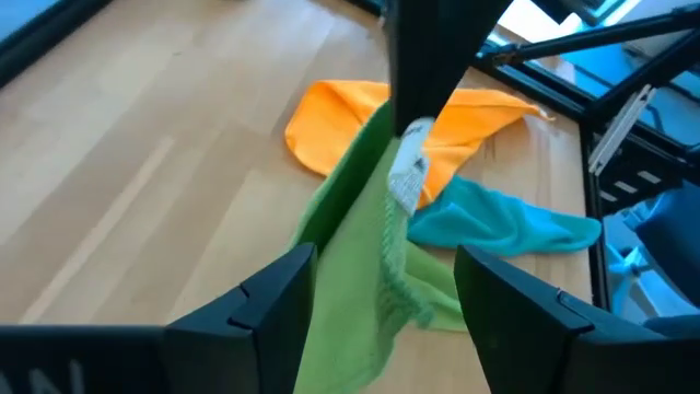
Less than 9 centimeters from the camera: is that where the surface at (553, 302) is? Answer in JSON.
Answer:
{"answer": true}
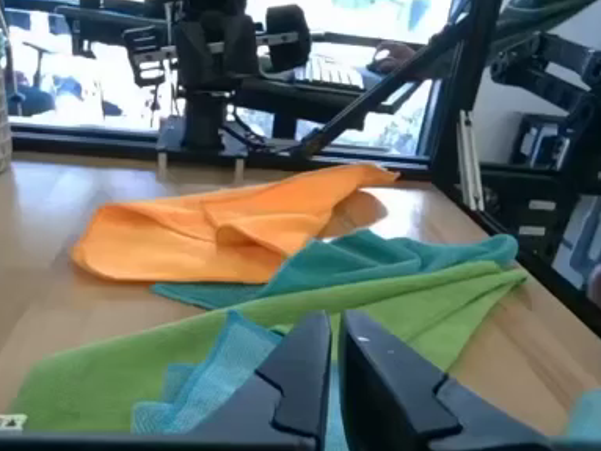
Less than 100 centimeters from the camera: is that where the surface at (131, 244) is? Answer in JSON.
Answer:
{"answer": true}
